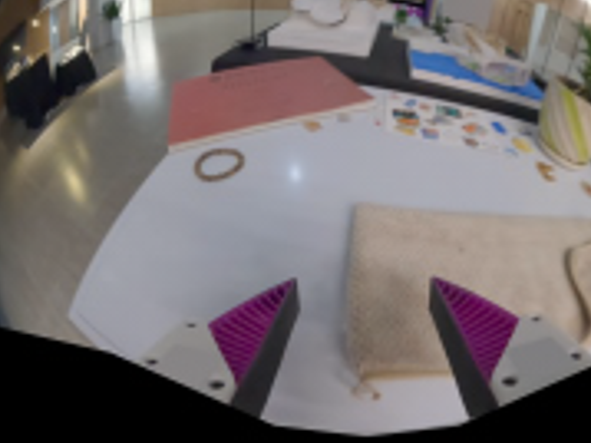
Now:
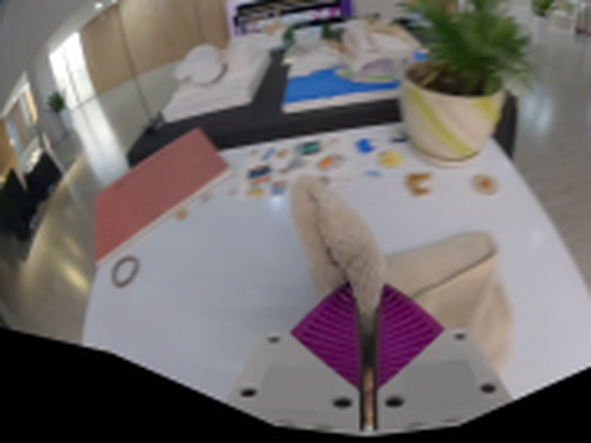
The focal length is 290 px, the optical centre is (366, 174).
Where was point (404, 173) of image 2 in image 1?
[535, 160]
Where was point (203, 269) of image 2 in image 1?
[349, 183]
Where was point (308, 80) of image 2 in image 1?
[430, 58]
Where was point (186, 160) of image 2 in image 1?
[313, 79]
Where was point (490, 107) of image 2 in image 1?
out of view
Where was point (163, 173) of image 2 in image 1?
[282, 82]
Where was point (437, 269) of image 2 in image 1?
[578, 235]
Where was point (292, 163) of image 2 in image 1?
[437, 118]
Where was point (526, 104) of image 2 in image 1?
hidden
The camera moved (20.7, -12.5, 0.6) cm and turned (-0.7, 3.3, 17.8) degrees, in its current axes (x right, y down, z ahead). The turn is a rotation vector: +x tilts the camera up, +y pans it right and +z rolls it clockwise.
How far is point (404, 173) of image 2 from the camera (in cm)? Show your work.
Match in image 1: (535, 160)
Lens distortion: too large to triangulate
Estimated depth ≈ 50.3 cm
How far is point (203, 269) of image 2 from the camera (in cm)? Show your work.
Match in image 1: (349, 183)
Lens distortion: too large to triangulate
Estimated depth ≈ 36.6 cm
